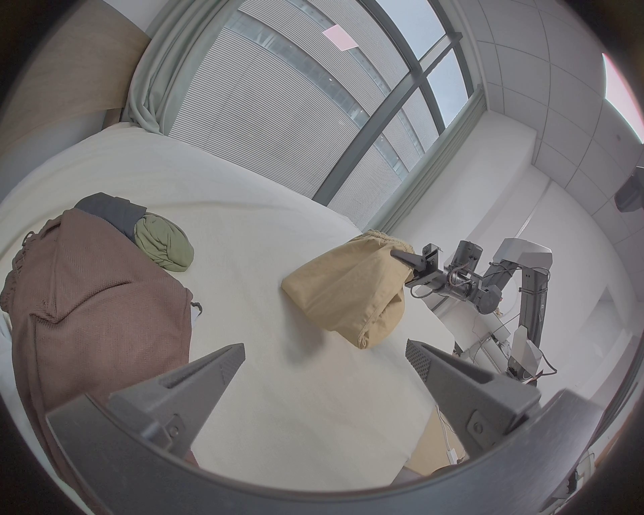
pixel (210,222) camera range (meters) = 0.397
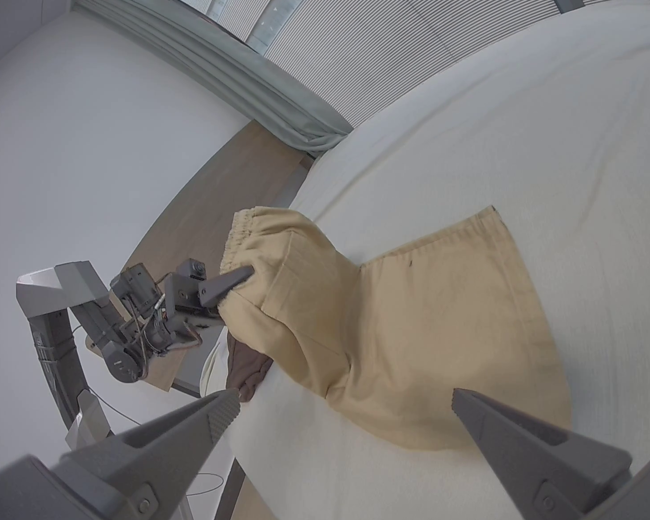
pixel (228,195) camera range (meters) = 1.092
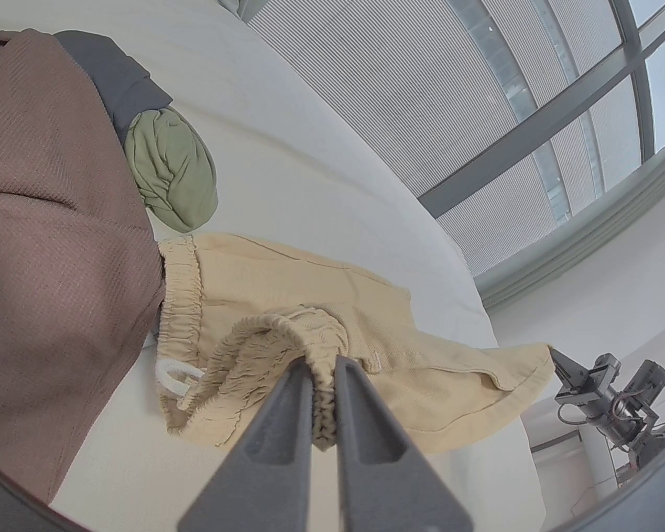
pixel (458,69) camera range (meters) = 0.971
